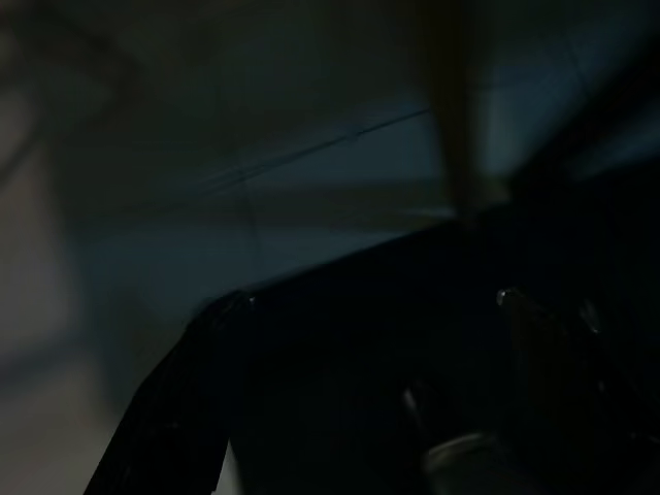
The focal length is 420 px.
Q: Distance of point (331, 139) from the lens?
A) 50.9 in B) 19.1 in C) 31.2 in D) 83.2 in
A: C
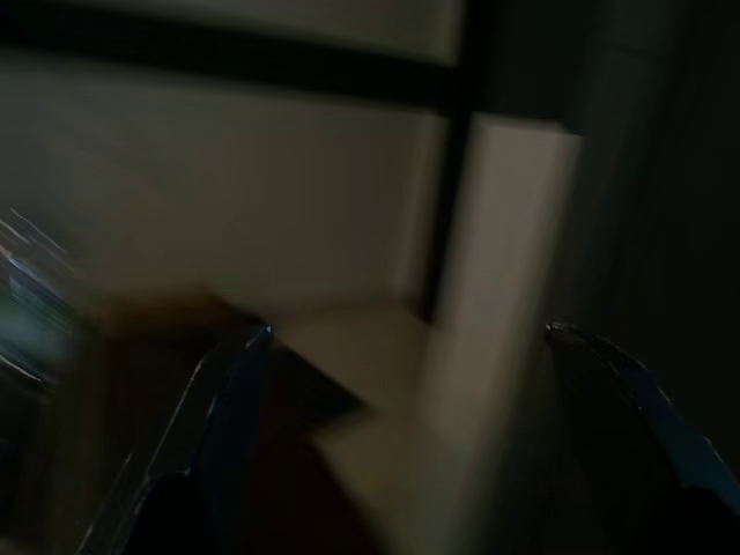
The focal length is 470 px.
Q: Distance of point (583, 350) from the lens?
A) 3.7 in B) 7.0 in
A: A
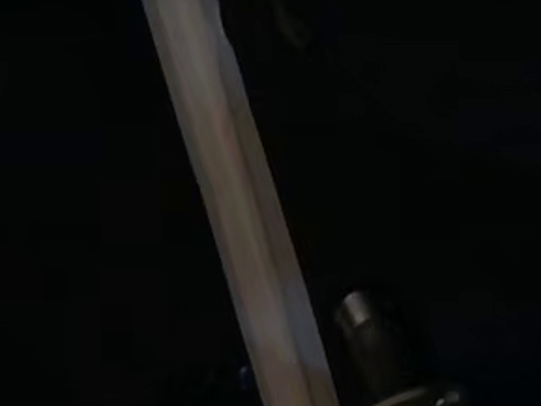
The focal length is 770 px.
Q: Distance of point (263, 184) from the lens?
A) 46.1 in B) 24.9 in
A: B
